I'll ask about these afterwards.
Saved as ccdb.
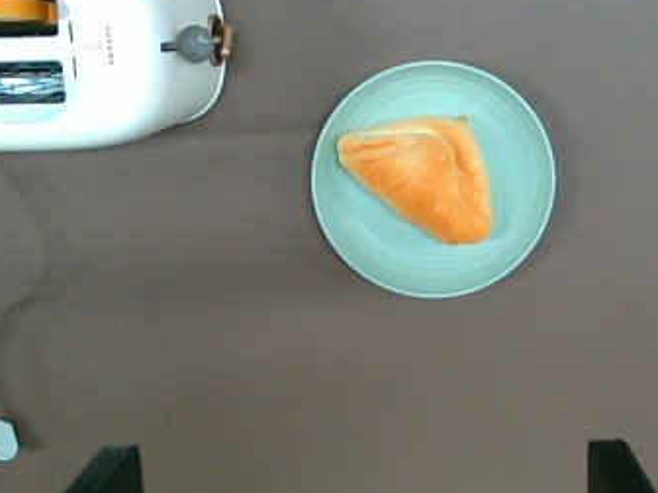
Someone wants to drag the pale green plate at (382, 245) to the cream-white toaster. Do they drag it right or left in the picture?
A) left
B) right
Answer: A
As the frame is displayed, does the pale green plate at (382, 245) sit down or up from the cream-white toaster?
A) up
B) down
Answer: B
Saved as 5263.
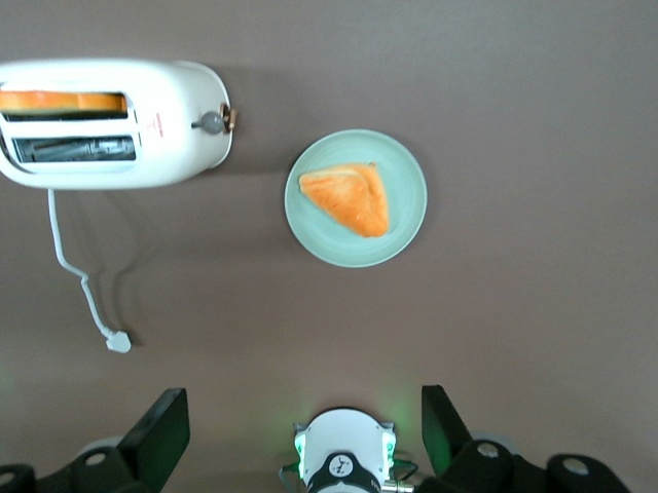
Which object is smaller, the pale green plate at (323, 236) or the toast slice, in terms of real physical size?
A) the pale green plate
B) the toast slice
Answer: B
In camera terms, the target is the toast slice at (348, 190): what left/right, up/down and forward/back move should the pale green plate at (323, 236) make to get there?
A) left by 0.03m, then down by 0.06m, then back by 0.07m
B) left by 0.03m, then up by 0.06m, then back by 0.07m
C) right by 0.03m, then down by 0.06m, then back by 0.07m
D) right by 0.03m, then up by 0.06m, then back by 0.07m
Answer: D
